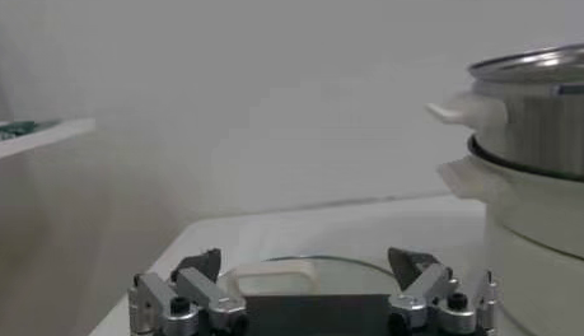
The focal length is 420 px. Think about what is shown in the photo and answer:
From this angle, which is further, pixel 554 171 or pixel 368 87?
pixel 368 87

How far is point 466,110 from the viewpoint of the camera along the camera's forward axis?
0.322 meters

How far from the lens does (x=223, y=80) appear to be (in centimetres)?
68.3

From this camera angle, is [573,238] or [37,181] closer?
[573,238]

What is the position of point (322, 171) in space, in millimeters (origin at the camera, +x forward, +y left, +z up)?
(705, -51, -5)

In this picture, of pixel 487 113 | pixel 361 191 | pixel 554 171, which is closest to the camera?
pixel 554 171

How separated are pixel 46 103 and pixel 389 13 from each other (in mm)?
606

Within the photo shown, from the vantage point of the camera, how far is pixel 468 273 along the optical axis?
18.04 inches

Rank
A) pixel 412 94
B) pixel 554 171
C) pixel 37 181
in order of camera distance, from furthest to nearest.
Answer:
pixel 37 181
pixel 412 94
pixel 554 171

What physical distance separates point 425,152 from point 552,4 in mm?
277

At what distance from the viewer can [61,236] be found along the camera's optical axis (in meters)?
0.792

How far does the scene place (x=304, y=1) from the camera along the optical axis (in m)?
0.638

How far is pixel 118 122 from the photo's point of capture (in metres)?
0.722

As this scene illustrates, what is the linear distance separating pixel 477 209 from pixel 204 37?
49.6 cm

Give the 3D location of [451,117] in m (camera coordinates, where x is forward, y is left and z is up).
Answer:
(0.320, -0.121, 0.038)

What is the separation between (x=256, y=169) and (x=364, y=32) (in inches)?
11.17

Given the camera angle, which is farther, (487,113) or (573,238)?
(487,113)

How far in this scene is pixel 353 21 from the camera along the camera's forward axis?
638 millimetres

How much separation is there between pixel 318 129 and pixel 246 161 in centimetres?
13.5

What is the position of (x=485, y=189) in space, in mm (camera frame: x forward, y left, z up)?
(325, -149, -16)

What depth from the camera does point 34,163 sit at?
2.487 feet

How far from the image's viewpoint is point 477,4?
0.612 meters

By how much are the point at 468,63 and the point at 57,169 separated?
2.393 ft
